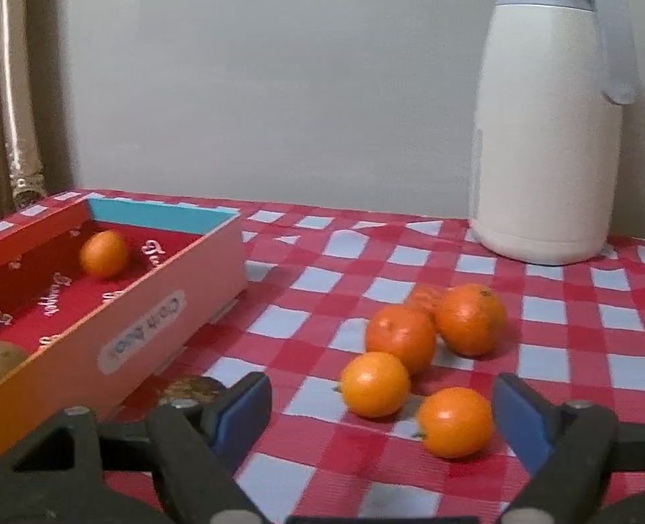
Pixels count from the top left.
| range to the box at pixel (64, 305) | 34 cm |
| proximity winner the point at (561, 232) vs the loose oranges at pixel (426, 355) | The loose oranges at pixel (426, 355) |
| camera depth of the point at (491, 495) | 18 cm |
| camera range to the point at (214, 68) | 56 cm |
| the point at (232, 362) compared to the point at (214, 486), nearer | The point at (214, 486) |
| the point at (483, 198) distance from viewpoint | 39 cm |
